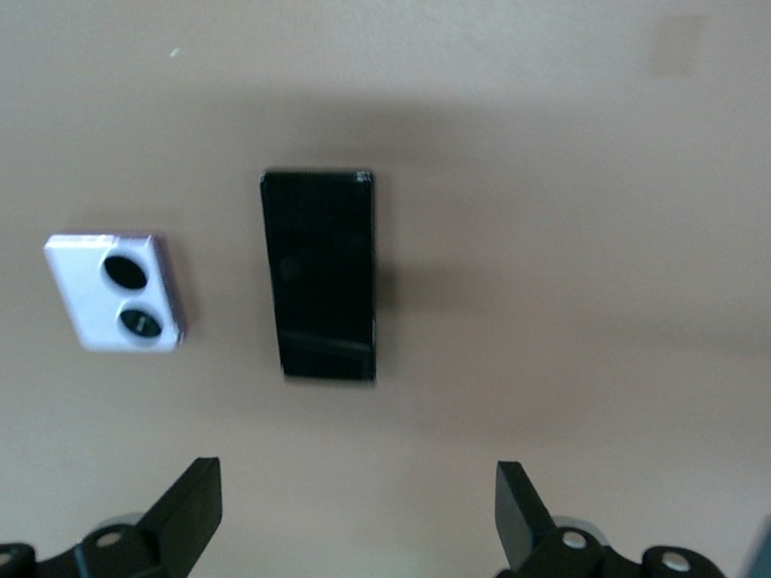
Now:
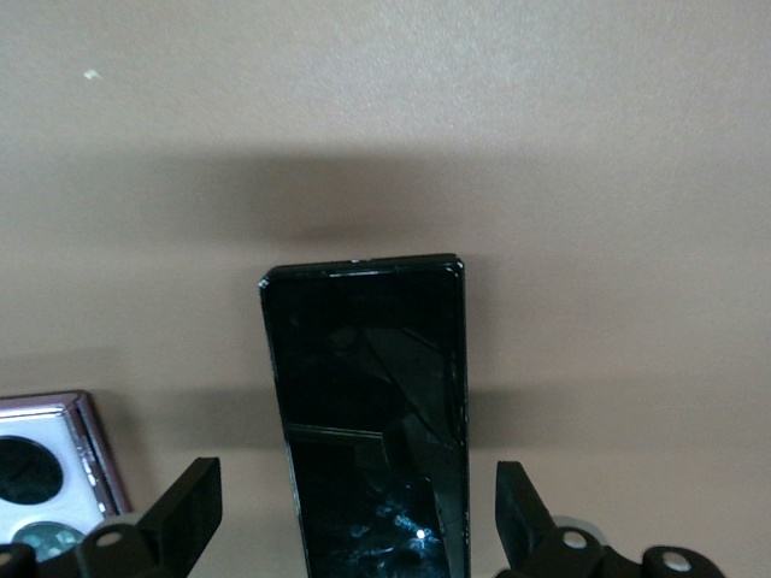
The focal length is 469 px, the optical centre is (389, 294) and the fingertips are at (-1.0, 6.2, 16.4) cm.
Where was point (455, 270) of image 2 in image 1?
[366, 181]
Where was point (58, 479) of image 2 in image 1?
[145, 279]
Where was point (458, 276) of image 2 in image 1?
[368, 186]
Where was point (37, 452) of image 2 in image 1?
[135, 261]
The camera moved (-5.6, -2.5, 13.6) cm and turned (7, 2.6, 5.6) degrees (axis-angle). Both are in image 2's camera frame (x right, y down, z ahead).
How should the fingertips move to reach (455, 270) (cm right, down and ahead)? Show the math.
Match in image 1: (366, 181)
Lens distortion: small
Corrected for the turn = (366, 181) rotated by (-7, -2.6, -5.6) degrees = (337, 244)
Disparity in x = 337 - 455 = -118 px
Pixels from centre = 337 - 389 = -52 px
Depth = (focal length * move right - pixels from centre * move ahead) / disparity = (469 * (-5.6) - (-52) * 13.6) / (-118) = (-2626.4 - (-707.2)) / (-118) = -1919.2 / (-118) = 16.3 cm
Right of the camera = (x - centre x) * depth / focal length = (455 - 389) * 16.3 / 469 = 2.3 cm
Down from the camera = (y - centre y) * depth / focal length = (270 - 294) * 16.3 / 469 = -0.8 cm
From the fingertips = (right, down, depth) - fingertips = (2.3, -0.8, 16.3) - (-1.0, 6.2, 16.4) = (3.3, -7.0, -0.1) cm
Between the fingers? no
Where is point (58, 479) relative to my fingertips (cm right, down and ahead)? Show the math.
Match in image 1: (145, 279)
Lens distortion: small
Corrected for the turn = (145, 279) rotated by (-7, -2.6, -5.6) degrees = (118, 362)
Disparity in y = 362 - 479 = -117 px
Pixels from centre = 362 - 294 = 68 px
Depth = (focal length * move down - pixels from centre * move ahead) / disparity = (469 * (-2.5) - 68 * 13.6) / (-117) = (-1172.5 - 924.8) / (-117) = -2097.3 / (-117) = 17.9 cm
Right of the camera ≈ -12.8 cm
Down from the camera ≈ 7.2 cm
From the fingertips = (right, down, depth) - fingertips = (-12.8, 7.2, 17.9) - (-1.0, 6.2, 16.4) = (-11.8, 1.0, 1.5) cm
Between the fingers? no
